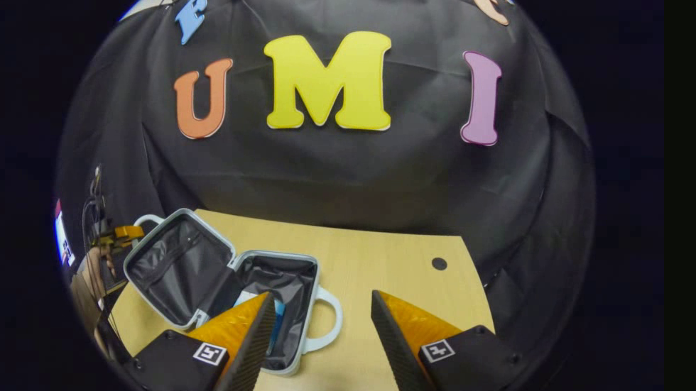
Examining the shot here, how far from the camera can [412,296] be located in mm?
527

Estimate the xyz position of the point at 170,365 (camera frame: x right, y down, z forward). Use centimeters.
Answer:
(-6.3, 7.0, 4.3)

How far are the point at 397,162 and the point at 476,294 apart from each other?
48.8 cm

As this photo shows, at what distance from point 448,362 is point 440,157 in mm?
665

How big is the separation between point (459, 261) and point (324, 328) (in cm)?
47.3

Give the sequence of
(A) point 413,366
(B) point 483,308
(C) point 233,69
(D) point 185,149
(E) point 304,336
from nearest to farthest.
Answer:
(A) point 413,366, (E) point 304,336, (B) point 483,308, (C) point 233,69, (D) point 185,149

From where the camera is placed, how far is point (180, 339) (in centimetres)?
5.9

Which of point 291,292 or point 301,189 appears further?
point 301,189

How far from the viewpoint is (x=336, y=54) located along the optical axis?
1.789ft

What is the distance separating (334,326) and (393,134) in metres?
0.575

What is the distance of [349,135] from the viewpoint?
65.2 cm

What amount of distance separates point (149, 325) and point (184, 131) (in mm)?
726

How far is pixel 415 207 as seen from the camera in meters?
0.747

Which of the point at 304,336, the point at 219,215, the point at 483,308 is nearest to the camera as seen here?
the point at 304,336

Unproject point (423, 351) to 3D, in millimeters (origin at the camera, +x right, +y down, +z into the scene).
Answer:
(34, 69, 70)

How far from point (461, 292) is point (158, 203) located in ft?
3.832

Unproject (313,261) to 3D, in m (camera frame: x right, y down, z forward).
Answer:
(-0.081, 0.179, 0.539)

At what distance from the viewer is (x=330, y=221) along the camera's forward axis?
0.809 meters

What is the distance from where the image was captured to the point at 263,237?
0.728 meters

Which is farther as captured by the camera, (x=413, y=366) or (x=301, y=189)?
(x=301, y=189)

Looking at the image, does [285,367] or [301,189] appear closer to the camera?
[285,367]

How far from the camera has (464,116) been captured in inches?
22.61

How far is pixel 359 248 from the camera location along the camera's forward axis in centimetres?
70.0
